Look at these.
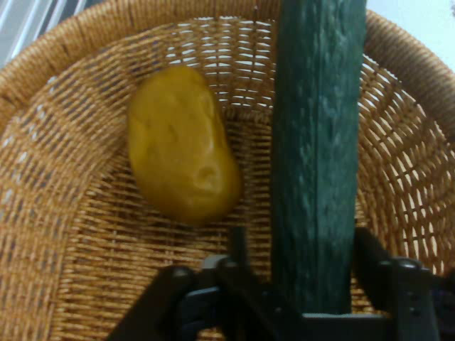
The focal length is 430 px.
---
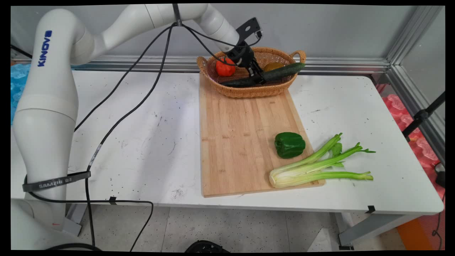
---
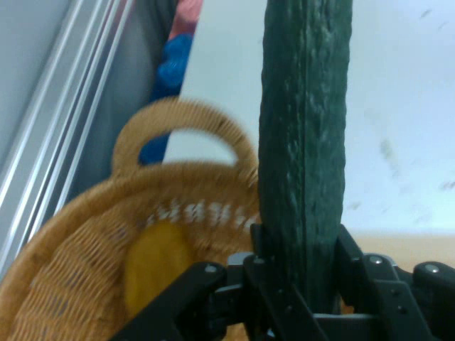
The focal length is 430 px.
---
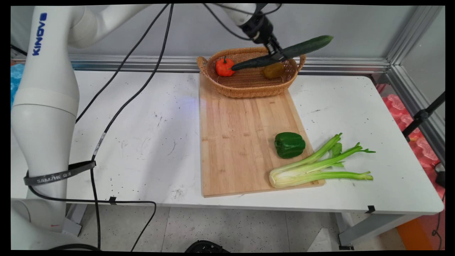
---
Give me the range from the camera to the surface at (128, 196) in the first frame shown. Approx. 27.3 cm.
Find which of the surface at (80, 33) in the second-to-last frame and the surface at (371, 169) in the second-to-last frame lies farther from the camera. The surface at (80, 33) in the second-to-last frame.
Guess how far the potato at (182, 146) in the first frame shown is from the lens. Approx. 23.0 cm.
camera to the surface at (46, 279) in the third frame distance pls Approx. 32.9 cm.
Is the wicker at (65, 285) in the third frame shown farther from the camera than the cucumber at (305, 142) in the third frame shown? Yes.
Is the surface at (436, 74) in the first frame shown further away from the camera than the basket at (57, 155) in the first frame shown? No.
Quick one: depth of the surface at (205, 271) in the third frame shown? Approx. 12.8 cm.
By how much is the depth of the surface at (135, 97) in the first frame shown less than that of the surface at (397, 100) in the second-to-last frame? 17.2 cm.
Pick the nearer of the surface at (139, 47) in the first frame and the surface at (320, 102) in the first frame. The surface at (320, 102) in the first frame.
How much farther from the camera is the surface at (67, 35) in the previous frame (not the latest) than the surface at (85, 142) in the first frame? 21.1 cm.
